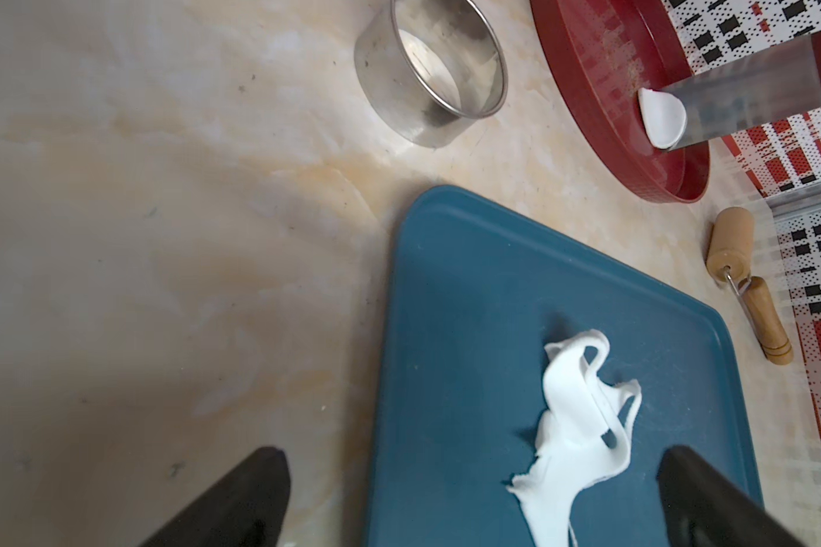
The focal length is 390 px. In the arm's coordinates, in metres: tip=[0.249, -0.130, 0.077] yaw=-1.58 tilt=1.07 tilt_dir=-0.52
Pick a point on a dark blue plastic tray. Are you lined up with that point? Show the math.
Dark blue plastic tray: pixel (500, 286)
Going straight down, the gripper lands at: (348, 455)
Offset right in the image ≈ 0.071 m
Offset up in the image ≈ 0.072 m
Image right, in the arm's axes = (cos(yaw), sin(yaw)) = (cos(-1.58), sin(-1.58)) = (-0.009, -1.000)
Image up, in the arm's axes = (-sin(yaw), cos(yaw)) = (1.000, -0.009)
Move = offset right * image right + offset up * image up = 0.071 * (-0.009, -1.000) + 0.072 * (1.000, -0.009) = (0.071, -0.072) m
Goal = tip + move = (0.249, -0.130) + (0.071, -0.072) = (0.320, -0.202) m
Length of the move = sqrt(0.071^2 + (-0.072)^2) = 0.101 m
Lined up (within 0.02 m)? 0.101 >= 0.02, so no
